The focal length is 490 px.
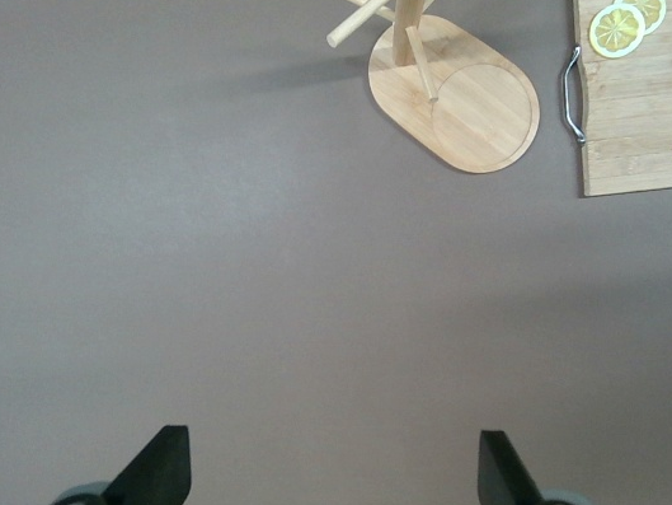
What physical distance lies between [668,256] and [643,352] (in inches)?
4.97

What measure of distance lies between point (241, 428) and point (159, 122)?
0.406 m

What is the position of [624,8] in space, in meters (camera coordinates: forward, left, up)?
(0.546, -0.328, 0.277)

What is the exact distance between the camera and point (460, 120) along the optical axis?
587 millimetres

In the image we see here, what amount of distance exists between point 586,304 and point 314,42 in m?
0.467

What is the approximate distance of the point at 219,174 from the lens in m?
0.628

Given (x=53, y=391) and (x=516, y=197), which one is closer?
(x=516, y=197)

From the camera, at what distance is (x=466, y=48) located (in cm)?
57.8

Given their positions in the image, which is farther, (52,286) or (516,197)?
(52,286)

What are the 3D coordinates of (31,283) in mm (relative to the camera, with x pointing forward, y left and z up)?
(662, 397, -40)

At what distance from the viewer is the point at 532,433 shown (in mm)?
620

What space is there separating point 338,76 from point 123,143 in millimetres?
280

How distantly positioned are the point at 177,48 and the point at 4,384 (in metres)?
0.498

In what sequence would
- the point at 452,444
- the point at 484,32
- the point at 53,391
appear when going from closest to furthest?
the point at 484,32
the point at 452,444
the point at 53,391

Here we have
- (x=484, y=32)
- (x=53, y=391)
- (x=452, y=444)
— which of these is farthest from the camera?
(x=53, y=391)

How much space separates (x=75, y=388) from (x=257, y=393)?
0.246 m

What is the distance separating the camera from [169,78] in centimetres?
62.4

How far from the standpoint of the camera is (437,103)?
58.8 cm

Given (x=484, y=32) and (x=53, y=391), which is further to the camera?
(x=53, y=391)

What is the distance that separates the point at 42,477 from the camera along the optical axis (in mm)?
686

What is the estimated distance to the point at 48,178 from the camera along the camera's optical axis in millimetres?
648

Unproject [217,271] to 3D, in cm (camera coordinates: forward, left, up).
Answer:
(63.9, 15.0, -2.5)

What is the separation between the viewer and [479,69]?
1.901ft
